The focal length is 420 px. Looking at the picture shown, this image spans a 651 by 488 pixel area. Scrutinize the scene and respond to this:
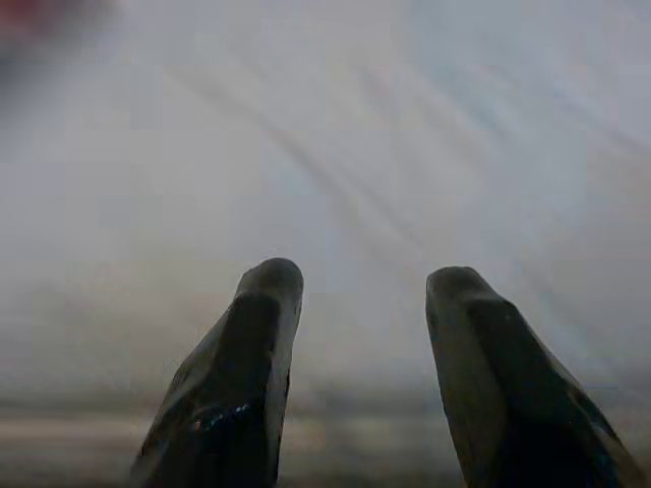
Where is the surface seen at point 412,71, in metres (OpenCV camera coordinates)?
(0.051, -0.107, 0.253)

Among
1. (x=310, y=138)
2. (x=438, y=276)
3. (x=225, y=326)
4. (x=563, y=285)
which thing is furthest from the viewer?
(x=310, y=138)

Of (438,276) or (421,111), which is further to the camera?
(421,111)

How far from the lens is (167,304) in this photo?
196 millimetres

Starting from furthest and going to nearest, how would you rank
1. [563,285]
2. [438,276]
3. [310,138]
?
[310,138], [563,285], [438,276]

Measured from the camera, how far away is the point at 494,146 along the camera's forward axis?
22.1 cm

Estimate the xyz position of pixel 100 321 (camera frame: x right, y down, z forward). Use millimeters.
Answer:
(-108, 35, 197)

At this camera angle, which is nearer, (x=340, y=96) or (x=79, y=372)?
(x=79, y=372)

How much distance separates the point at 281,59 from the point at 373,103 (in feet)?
0.236

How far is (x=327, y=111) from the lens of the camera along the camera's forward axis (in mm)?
237

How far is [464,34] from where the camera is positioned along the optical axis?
10.70 inches

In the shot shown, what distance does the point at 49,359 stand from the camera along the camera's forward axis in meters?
0.200

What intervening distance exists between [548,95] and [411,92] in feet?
0.258

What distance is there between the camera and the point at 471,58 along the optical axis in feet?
0.847

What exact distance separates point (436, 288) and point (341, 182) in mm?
128

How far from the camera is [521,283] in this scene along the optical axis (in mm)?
194

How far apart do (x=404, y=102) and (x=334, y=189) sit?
73mm

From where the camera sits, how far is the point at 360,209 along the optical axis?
0.682ft

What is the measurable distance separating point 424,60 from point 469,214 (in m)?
0.114

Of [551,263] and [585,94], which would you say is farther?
[585,94]

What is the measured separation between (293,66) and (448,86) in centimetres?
9.5

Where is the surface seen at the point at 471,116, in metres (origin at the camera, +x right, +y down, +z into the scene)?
(0.080, -0.073, 0.232)

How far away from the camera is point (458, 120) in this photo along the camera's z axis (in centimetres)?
23.1
